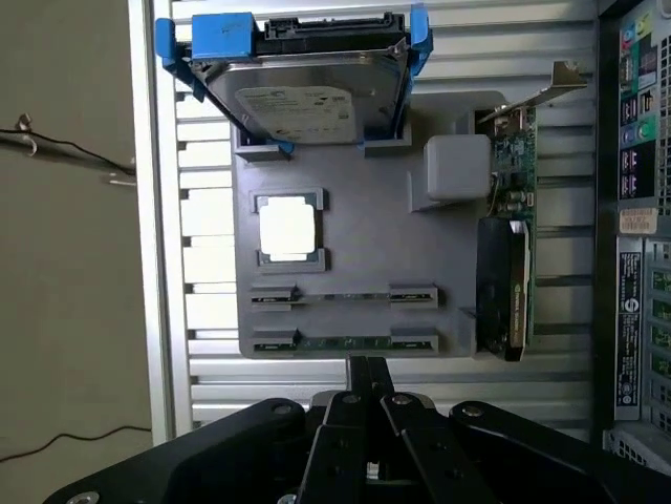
what depth is the ram at [346, 342] at
[A] 68.2 cm [B] 15.4 cm [C] 32.4 cm
=> [C]
What's the depth to the point at [330, 356]?
[A] 19.5 cm [B] 11.0 cm [C] 34.6 cm
=> [C]
Is the point at [244, 375] more remote from the camera than the graphics card at [510, 282]?
[A] No [B] Yes
=> [B]
From the camera, how far is the hard drive at [303, 105]?
[A] 23.3 cm [B] 64.4 cm [C] 38.7 cm [D] 107.3 cm
=> [A]
Judging by depth only, is the processor chip at [288, 229] nearer to the viewer than the point at [290, 38]?
[A] No [B] Yes
=> [A]
Find the depth of the grey parts holder at [356, 242].
[A] 33.0 cm [B] 22.0 cm
=> [A]
So how far away from us is the point at [194, 301] in this picture?
[A] 7.4 cm [B] 35.2 cm [C] 16.1 cm
=> [B]
